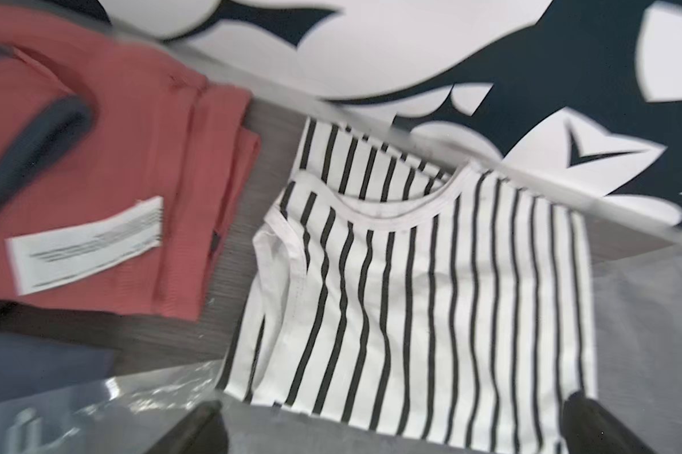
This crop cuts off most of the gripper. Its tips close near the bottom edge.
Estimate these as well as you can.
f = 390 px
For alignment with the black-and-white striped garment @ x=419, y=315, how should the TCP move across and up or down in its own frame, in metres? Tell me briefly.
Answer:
It's 0.027 metres right and 0.102 metres down.
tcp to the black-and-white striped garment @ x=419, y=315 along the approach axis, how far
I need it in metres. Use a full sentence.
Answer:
The fingertips would come level with the black-and-white striped garment @ x=419, y=315 after a forward move of 0.157 metres.
